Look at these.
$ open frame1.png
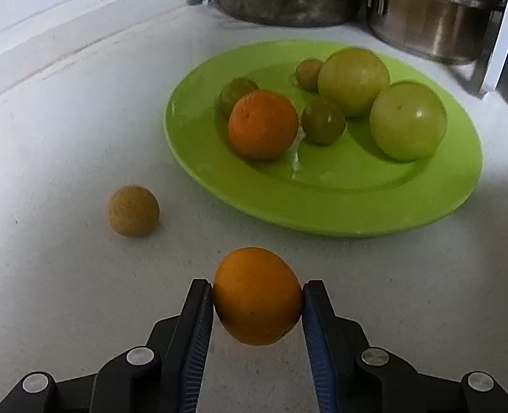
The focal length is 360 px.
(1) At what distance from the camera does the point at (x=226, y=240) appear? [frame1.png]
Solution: Around 18.3 centimeters.
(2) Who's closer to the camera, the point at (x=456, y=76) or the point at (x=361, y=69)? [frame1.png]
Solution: the point at (x=361, y=69)
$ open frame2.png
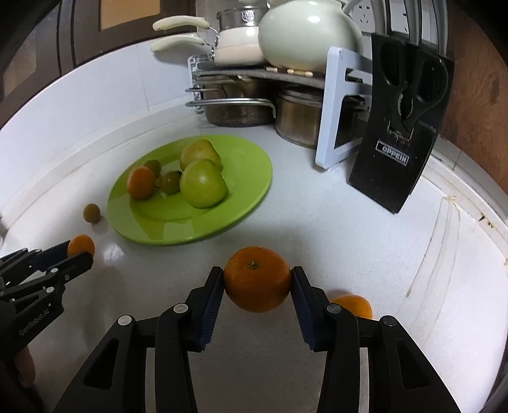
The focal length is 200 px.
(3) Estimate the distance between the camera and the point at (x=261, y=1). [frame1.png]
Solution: Around 35.9 centimeters.
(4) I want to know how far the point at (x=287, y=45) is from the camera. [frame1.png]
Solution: Around 30.1 centimeters.
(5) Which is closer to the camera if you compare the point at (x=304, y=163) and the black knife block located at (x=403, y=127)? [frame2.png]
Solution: The black knife block located at (x=403, y=127) is in front.
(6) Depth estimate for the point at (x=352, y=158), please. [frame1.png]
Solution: It's 21.8 centimeters away.
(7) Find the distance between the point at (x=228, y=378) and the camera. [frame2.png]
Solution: The point at (x=228, y=378) sits about 10.1 centimeters away.
